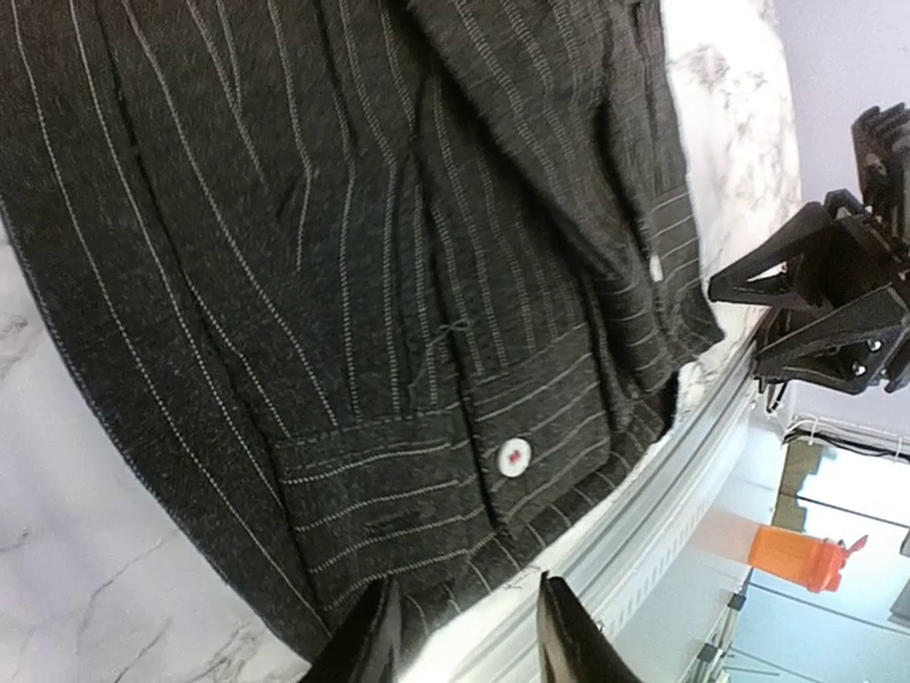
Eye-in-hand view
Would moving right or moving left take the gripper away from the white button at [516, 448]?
left
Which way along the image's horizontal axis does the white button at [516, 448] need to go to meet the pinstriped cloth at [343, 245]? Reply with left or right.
left
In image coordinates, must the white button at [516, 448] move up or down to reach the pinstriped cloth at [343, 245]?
up
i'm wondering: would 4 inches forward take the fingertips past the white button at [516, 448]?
Yep.
